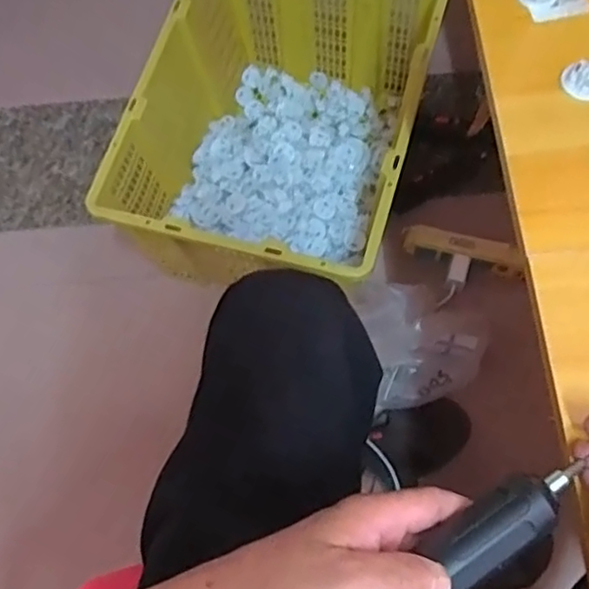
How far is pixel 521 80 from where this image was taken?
479 mm

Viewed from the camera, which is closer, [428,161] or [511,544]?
[511,544]

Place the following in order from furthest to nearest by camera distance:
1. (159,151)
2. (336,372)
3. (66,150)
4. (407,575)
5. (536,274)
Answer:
1. (66,150)
2. (159,151)
3. (336,372)
4. (536,274)
5. (407,575)

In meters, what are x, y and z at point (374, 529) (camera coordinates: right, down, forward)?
(0.042, 0.122, 0.315)

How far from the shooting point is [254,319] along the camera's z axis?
492 millimetres

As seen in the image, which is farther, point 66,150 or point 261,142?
point 66,150

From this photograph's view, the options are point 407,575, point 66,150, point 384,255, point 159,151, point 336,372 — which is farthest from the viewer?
point 66,150

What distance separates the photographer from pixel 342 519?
0.31m

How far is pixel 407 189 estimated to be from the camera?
98.8 centimetres

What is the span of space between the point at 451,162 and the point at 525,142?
549mm

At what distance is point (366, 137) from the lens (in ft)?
3.40

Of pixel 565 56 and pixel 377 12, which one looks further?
pixel 377 12

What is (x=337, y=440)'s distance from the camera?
48.5 centimetres

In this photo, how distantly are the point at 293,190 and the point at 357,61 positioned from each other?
0.911ft

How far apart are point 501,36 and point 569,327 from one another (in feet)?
0.81

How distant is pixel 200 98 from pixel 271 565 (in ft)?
2.62

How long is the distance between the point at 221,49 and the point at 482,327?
613mm

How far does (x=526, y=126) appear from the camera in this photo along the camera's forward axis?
466 mm

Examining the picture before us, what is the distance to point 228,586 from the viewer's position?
1.001ft

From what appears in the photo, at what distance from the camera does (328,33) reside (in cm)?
102.7

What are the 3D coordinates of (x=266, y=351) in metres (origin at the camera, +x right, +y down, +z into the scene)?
(-0.021, 0.043, 0.474)

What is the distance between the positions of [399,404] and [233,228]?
1.135 ft

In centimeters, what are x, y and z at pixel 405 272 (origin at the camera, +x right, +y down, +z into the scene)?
(17.2, -3.4, 95.9)
